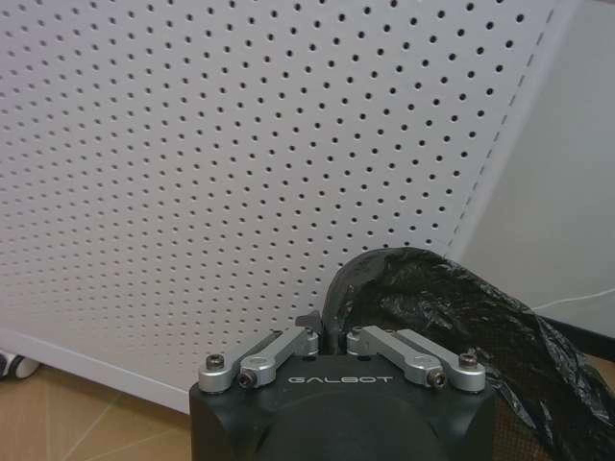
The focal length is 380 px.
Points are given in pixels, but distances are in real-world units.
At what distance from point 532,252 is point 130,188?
81.6 cm

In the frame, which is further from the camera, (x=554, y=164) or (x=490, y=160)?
(x=554, y=164)

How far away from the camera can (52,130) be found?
0.385 m

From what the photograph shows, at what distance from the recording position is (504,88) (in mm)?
295

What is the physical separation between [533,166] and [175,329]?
0.730m

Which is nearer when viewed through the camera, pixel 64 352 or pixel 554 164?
pixel 64 352

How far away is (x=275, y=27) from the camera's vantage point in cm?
30.5

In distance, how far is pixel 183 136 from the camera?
14.42 inches

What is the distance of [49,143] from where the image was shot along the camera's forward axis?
39.3 centimetres

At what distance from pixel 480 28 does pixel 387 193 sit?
0.145 meters

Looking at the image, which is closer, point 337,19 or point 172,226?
point 337,19

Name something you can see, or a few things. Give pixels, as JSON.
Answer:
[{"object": "bag-lined trash bin", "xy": [452, 318]}]

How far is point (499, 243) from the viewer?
33.03 inches

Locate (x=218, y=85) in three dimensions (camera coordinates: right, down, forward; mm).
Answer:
(-82, -133, 335)

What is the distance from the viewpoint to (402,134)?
1.062 ft

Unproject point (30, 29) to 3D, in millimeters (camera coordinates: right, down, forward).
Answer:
(-258, -190, 344)

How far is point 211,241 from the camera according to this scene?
404 mm

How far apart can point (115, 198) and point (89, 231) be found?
6.2cm
